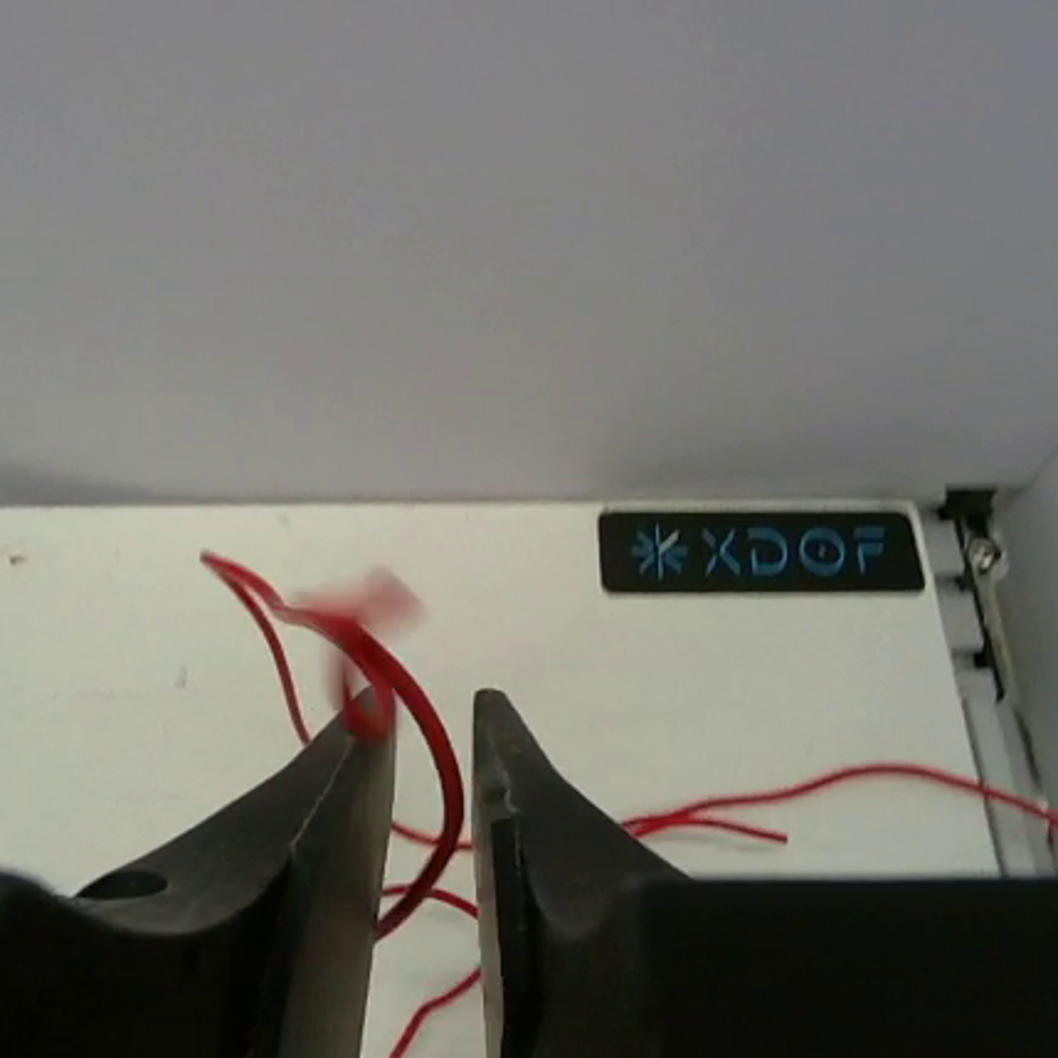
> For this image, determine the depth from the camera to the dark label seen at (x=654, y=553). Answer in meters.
The depth is 0.338 meters.
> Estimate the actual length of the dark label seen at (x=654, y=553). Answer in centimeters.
I'd say 11.0 centimeters.
